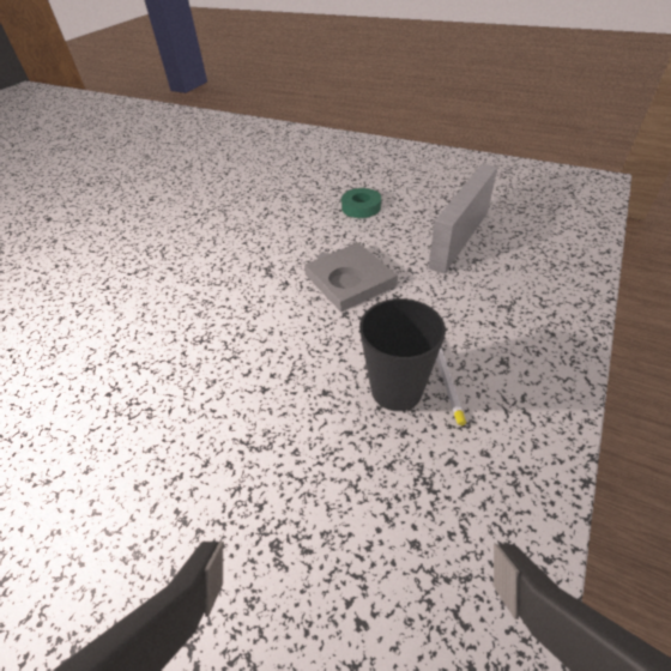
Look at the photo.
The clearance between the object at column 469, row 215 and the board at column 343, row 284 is 6.0 centimeters.
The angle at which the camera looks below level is 46 degrees.
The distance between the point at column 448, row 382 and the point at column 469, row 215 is 27.3 centimeters.
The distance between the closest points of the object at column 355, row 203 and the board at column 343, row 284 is 9.6 centimeters.
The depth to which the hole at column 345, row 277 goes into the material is 1.2 centimeters.
